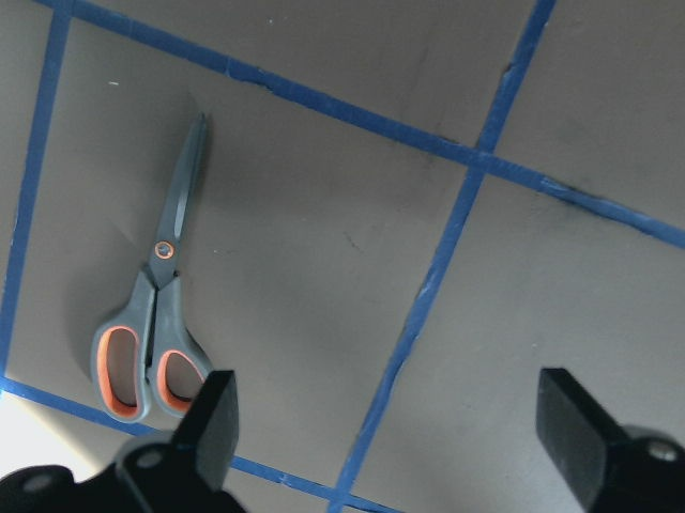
If you measured straight from point (641,401) to point (541,309) with a ruler, what would you get? -> 3.6in.
depth from camera for point (238,375) -> 12.5in.
From this vantage point, how far off is point (148,487)? -> 3.5in.
Report the depth value at point (553,207). -> 11.1in.
For this image, determine the depth of point (167,418). -> 12.9in.
Range to point (641,401)? -> 12.3in.
